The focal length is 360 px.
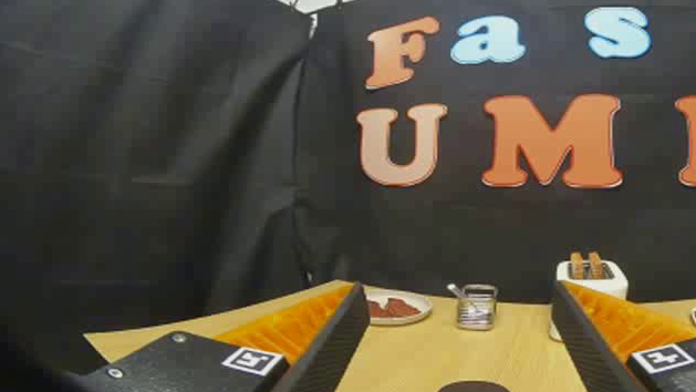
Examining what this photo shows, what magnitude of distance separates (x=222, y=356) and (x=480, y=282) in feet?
3.367

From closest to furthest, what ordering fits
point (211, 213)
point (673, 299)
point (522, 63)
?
point (673, 299) → point (522, 63) → point (211, 213)

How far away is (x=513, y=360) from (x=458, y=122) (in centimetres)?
78.2

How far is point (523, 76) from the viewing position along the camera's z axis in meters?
0.895

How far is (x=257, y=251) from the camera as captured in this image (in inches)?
52.99

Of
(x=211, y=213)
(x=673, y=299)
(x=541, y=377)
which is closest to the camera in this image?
(x=541, y=377)

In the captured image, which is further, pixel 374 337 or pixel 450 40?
pixel 450 40

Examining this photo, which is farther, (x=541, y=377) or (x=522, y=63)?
(x=522, y=63)

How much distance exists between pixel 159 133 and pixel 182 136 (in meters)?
0.087

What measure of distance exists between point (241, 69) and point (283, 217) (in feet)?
2.192

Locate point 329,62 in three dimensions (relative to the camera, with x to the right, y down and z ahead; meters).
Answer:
(-0.101, -0.611, 1.391)

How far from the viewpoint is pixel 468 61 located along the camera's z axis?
100.6cm

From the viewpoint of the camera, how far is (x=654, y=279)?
0.661 metres

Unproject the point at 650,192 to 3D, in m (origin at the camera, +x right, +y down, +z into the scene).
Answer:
(0.740, 0.008, 0.675)

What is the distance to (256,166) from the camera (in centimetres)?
137.7

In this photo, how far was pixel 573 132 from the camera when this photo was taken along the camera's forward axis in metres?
0.808

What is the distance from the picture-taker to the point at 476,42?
98.7 cm

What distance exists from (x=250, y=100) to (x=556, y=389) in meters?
1.351

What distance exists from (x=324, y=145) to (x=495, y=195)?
2.283ft

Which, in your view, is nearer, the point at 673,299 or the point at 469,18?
the point at 673,299

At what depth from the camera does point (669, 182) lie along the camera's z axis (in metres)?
0.637

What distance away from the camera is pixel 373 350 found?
66.2cm

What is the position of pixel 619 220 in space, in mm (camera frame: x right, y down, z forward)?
(673, 92, 731)
